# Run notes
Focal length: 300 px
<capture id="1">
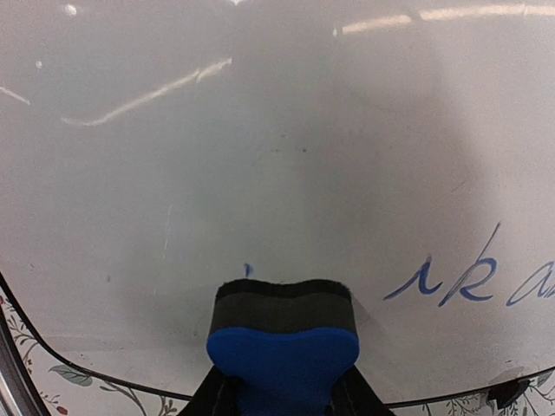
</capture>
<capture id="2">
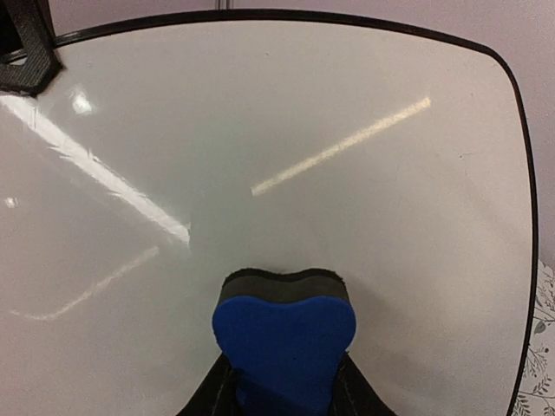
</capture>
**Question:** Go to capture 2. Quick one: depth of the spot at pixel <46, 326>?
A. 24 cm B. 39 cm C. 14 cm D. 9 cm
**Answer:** D

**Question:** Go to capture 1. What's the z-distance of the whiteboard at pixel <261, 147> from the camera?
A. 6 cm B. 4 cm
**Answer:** A

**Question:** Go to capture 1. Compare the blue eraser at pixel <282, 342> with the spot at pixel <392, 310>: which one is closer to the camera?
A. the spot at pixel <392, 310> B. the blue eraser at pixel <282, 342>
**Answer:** B

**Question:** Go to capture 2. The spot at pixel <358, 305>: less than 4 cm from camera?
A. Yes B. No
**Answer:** B

